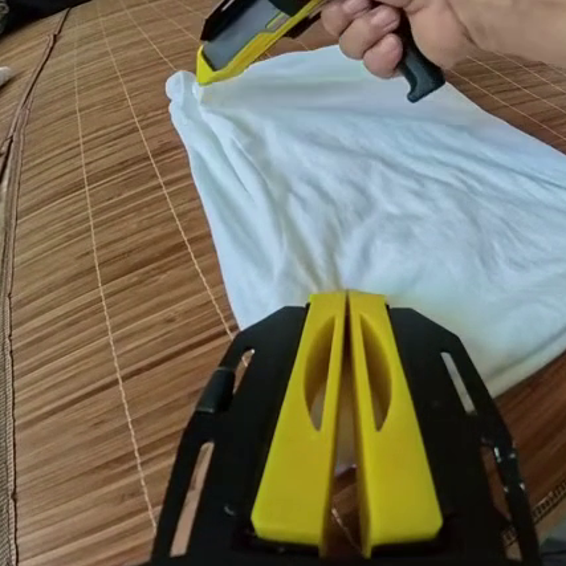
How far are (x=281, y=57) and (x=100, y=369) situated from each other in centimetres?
33.6

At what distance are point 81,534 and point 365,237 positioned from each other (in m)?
0.186

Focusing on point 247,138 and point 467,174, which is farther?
point 247,138

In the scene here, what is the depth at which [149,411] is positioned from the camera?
0.495 feet

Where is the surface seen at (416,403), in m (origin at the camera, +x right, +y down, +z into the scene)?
(0.030, 0.027, 0.079)

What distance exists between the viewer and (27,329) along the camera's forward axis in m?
0.198

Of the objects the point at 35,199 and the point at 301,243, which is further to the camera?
the point at 35,199

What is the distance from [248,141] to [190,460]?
238 mm

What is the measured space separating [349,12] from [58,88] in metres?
0.451

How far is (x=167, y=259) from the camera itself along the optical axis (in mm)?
220

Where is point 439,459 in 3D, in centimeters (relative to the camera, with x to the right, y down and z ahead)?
(3.1, 3.6, 6.6)

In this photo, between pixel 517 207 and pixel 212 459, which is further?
pixel 517 207

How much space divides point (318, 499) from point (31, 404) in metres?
0.170

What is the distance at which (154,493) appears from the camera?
12.2 cm

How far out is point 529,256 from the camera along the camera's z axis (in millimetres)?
166

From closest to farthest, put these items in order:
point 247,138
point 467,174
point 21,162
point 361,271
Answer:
point 361,271, point 467,174, point 247,138, point 21,162

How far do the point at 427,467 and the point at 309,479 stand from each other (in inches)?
0.93

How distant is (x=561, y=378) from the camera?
0.412 ft

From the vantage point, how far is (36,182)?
300 mm

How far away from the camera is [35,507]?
122 mm

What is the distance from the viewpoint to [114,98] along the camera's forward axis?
381 mm

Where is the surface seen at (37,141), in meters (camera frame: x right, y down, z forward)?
(-0.267, -0.152, 0.348)

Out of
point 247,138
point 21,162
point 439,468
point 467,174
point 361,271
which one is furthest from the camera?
point 21,162
